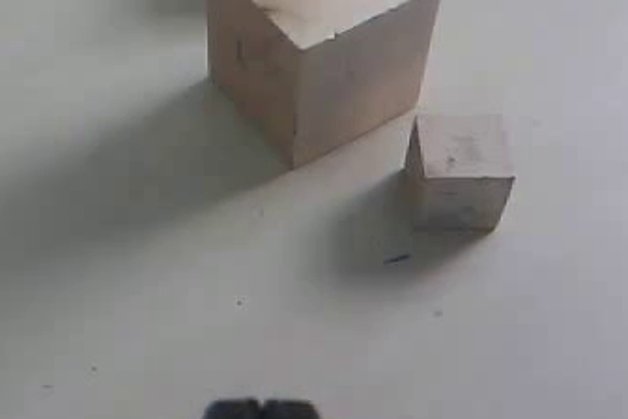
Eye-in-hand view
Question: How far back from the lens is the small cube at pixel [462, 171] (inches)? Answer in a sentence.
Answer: The small cube at pixel [462, 171] sits 16.0 inches from the camera.

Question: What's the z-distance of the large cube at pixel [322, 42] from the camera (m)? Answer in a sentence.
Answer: Relative to the camera, the large cube at pixel [322, 42] sits at a depth of 0.396 meters.

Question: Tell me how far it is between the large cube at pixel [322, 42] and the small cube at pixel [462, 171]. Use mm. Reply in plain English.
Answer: Straight-line distance, the large cube at pixel [322, 42] to the small cube at pixel [462, 171]: 84 millimeters.

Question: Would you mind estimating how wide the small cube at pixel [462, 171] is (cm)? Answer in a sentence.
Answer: The real-world width of the small cube at pixel [462, 171] is close to 5.0 centimeters.

